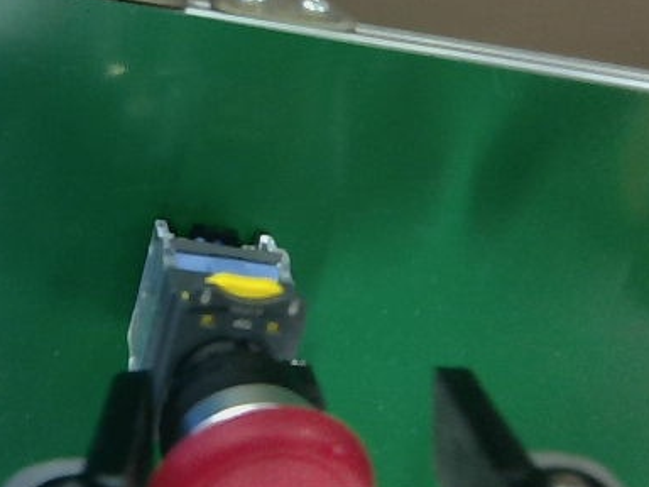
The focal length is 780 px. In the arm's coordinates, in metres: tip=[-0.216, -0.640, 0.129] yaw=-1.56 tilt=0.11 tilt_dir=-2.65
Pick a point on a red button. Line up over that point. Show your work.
Red button: pixel (276, 470)
Spot straight below the gripper: (290, 412)
Offset right in the image ≈ -0.004 m
Offset up in the image ≈ 0.000 m
Image right, in the arm's axes = (cos(yaw), sin(yaw)) = (cos(-1.56), sin(-1.56)) = (0.011, -1.000)
Image up, in the arm's axes = (-sin(yaw), cos(yaw)) = (1.000, 0.011)
Move = offset right * image right + offset up * image up = -0.004 * (0.011, -1.000) + 0.000 * (1.000, 0.011) = (0.000, 0.004) m
New position = tip + move = (-0.216, -0.640) + (0.000, 0.004) = (-0.216, -0.636) m
Length of the move = sqrt(0.000^2 + 0.004^2) = 0.004 m
Lined up before moving (within 0.02 m)? 0.004 < 0.02, so yes
